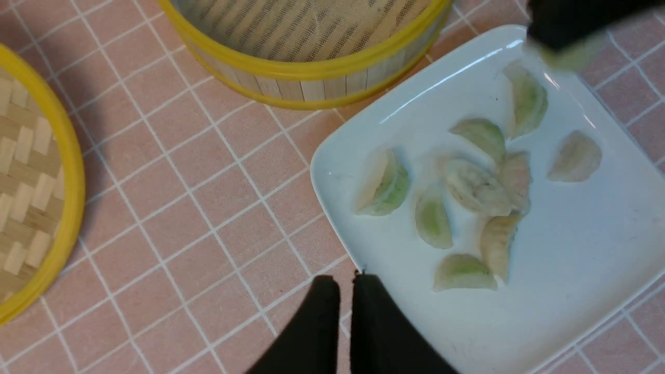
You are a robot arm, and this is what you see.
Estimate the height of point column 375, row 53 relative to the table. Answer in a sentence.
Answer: It's 6.7 centimetres up.
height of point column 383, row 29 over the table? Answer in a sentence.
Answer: It's 2.2 centimetres up.
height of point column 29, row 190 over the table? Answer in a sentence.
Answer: It's 1.8 centimetres up.
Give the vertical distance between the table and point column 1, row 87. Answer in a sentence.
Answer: Its height is 4.7 centimetres.
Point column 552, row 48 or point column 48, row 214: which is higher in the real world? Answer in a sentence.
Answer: Point column 552, row 48 is higher.
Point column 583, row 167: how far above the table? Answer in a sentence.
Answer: Its height is 1.5 centimetres.
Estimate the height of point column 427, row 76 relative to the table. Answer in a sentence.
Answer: It's 1.8 centimetres up.
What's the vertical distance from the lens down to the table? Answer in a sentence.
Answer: It's 38.2 centimetres up.
